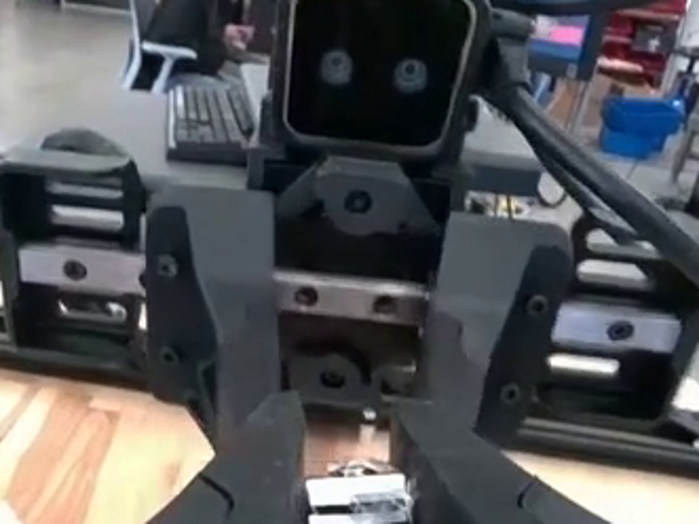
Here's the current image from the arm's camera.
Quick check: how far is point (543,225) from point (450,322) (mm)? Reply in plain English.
From point (543,225) to point (450,322) it is 30 millimeters.
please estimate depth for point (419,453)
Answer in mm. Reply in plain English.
Measured from the camera, point (419,453) is 84 millimeters away.
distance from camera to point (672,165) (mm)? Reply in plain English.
The depth of point (672,165) is 5627 millimeters.
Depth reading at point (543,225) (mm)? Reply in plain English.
The z-distance from the camera to point (543,225) is 161 millimeters.
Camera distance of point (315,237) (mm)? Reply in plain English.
Measured from the camera, point (315,237) is 178 millimeters away.
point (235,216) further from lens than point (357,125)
Nope.
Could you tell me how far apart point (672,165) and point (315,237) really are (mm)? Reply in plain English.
In the real scene, point (672,165) and point (315,237) are separated by 6036 millimeters, point to point.
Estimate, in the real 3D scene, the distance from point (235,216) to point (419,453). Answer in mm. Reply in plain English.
Point (235,216) and point (419,453) sit about 87 millimeters from each other.
